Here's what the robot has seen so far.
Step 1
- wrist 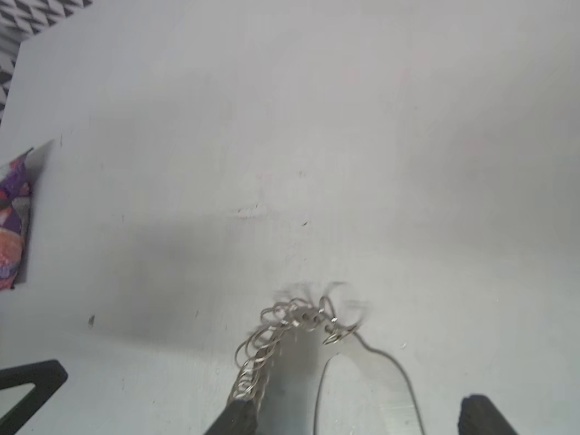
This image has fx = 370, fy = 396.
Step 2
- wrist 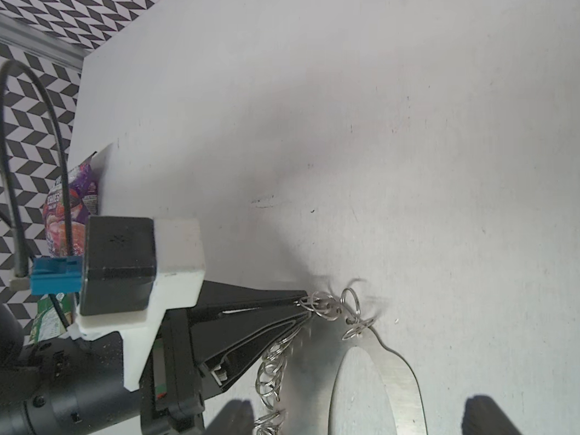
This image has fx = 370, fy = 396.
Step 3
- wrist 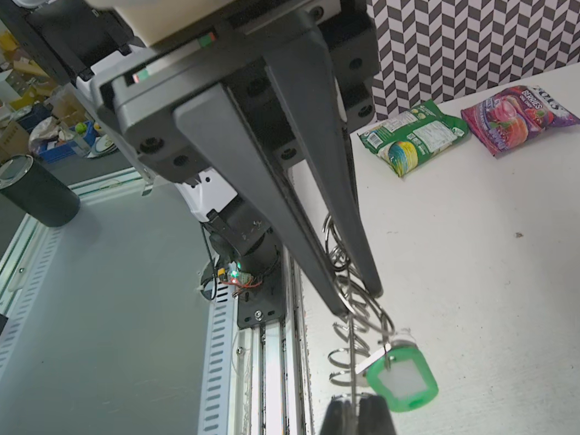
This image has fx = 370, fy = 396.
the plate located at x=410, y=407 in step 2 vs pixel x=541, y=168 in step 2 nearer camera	pixel x=541, y=168 in step 2
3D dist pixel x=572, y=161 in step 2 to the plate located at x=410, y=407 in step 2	15.2 cm
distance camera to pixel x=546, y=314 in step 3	40.7 cm
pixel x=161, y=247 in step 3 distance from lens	68.6 cm
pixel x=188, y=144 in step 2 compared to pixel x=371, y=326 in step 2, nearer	pixel x=371, y=326 in step 2
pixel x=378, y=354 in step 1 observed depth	21.0 cm
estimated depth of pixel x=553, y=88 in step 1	18.0 cm
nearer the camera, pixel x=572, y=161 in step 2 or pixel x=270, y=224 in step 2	pixel x=572, y=161 in step 2
